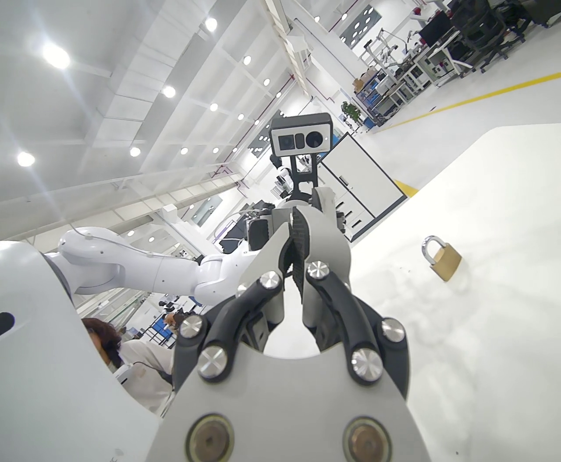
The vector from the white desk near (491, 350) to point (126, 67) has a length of 3.98 meters.
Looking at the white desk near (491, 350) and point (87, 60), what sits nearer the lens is the white desk near (491, 350).
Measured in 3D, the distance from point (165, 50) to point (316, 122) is 3.97 meters.
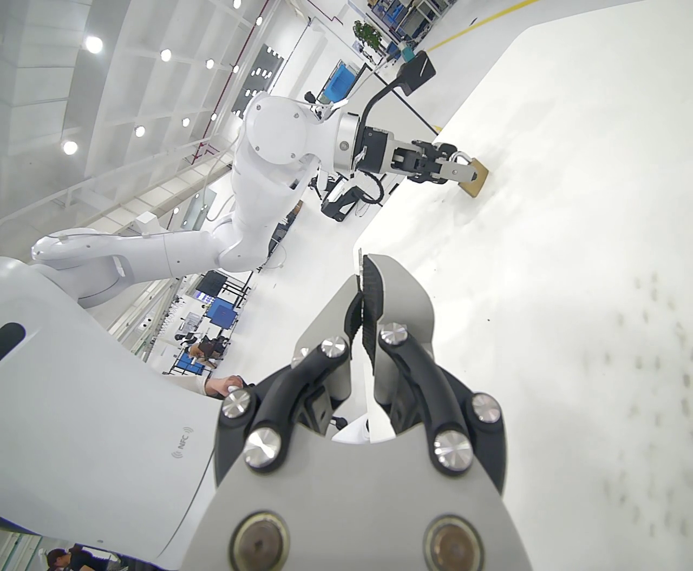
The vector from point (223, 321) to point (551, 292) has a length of 5.30 meters.
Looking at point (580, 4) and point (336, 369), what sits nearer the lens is point (336, 369).
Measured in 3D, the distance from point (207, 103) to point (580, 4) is 5.97 meters.
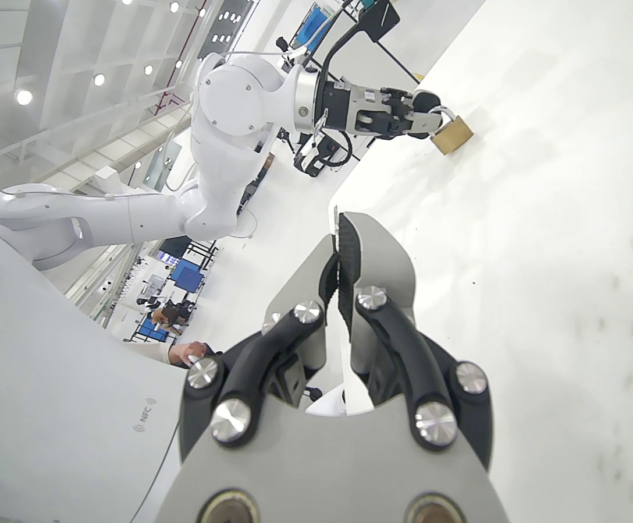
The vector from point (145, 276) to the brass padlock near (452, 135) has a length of 5.41 meters.
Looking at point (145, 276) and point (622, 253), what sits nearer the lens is point (622, 253).
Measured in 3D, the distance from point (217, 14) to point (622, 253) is 6.83 meters.
